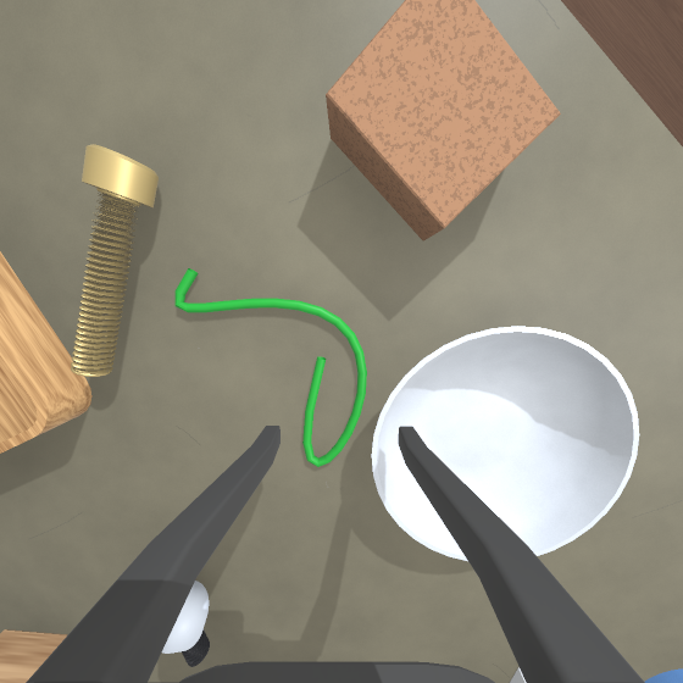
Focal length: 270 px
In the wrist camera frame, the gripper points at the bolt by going up.
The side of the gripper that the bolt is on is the left.
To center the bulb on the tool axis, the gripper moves 105 mm left and 159 mm down.
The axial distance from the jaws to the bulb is 14 mm.
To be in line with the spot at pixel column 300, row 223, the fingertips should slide 24 mm left.
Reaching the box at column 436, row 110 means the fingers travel 43 mm right, 153 mm up and 10 mm forward.
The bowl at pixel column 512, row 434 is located 127 mm from the end effector's fingertips.
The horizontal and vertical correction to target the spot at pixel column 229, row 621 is 93 mm left and 201 mm down.
